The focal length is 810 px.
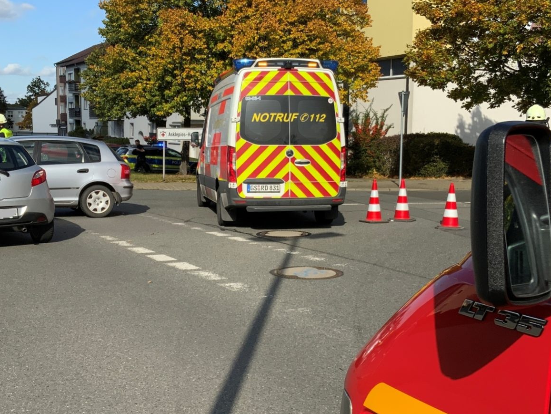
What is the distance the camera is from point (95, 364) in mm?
5711

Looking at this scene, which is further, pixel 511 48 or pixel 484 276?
pixel 511 48

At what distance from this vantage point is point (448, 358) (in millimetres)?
1915

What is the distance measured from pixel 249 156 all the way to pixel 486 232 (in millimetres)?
12030

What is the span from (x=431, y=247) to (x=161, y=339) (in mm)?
6035

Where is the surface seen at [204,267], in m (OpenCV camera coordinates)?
(-0.86, 0.73, 9.89)

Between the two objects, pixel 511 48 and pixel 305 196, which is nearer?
pixel 305 196

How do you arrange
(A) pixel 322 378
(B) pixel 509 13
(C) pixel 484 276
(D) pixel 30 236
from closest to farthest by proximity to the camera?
(C) pixel 484 276, (A) pixel 322 378, (D) pixel 30 236, (B) pixel 509 13

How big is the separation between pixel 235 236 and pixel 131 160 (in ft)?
77.6

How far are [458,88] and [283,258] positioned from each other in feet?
58.2

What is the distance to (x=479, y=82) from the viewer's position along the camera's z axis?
87.9 feet

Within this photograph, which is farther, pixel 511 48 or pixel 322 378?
pixel 511 48

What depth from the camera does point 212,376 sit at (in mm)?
5409

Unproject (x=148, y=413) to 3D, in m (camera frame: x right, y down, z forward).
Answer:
(-0.74, 1.19, 4.72)

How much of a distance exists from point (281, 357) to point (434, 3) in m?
22.3

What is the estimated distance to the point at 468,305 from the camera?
1.90m

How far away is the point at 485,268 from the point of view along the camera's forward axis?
1.54 meters

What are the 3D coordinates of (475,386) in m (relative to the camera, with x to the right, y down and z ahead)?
(0.45, 0.40, 1.83)

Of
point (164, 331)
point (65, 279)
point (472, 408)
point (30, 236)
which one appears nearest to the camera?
point (472, 408)

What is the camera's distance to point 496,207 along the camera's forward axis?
1.51 meters

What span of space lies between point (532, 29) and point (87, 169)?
1525cm

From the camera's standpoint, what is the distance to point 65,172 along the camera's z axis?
16.0 m

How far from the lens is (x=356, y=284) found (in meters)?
8.64
